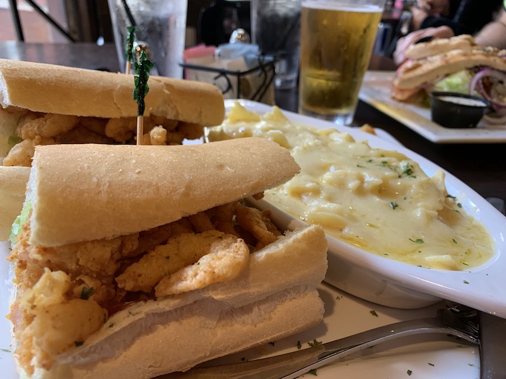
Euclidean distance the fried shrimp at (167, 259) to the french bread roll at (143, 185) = 3.7cm
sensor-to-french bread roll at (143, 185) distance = 24.6cm
